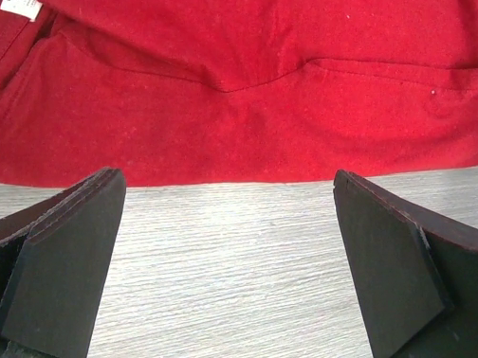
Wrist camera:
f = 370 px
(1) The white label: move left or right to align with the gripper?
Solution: right
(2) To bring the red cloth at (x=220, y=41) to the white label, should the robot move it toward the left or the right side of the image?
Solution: left
